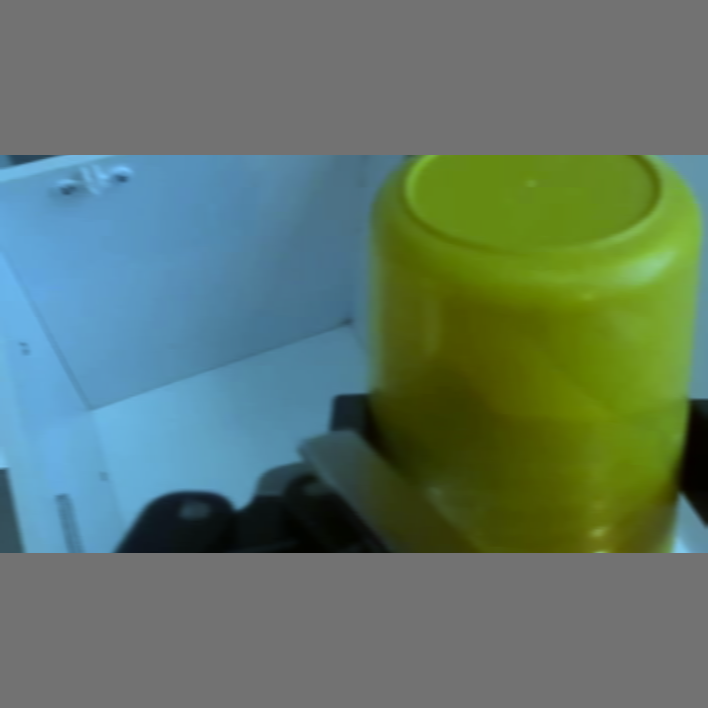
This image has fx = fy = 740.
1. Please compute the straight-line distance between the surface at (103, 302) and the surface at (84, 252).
about 2.3 inches
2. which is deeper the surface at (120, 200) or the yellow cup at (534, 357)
the surface at (120, 200)
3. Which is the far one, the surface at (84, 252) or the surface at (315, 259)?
the surface at (315, 259)
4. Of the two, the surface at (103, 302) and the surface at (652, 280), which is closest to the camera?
the surface at (652, 280)
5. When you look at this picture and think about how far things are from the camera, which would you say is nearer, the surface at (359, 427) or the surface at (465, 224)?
the surface at (465, 224)
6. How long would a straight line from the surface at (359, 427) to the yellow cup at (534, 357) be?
about 1.6 inches
